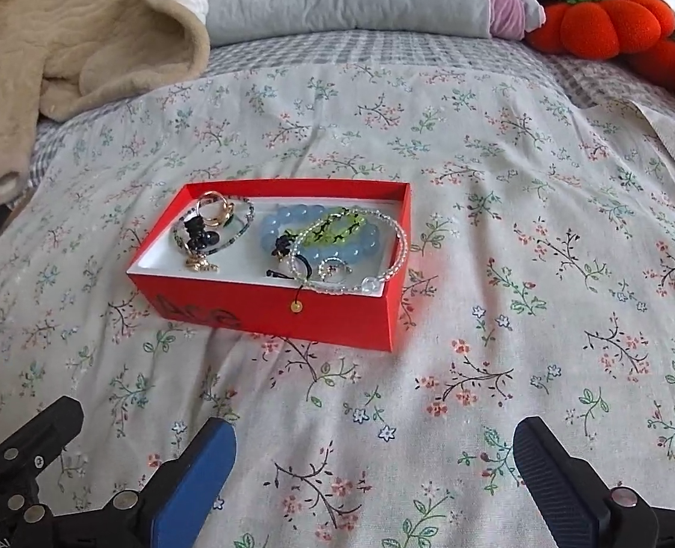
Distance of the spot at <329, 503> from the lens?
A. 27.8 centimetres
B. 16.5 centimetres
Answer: B. 16.5 centimetres
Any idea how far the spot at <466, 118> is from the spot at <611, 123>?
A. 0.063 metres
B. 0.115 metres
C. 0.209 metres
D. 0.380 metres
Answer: C. 0.209 metres
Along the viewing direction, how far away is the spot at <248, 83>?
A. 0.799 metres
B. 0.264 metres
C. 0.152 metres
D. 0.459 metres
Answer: D. 0.459 metres
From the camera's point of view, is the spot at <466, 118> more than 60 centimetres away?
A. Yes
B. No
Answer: B. No
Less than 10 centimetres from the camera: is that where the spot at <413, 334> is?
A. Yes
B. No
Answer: B. No
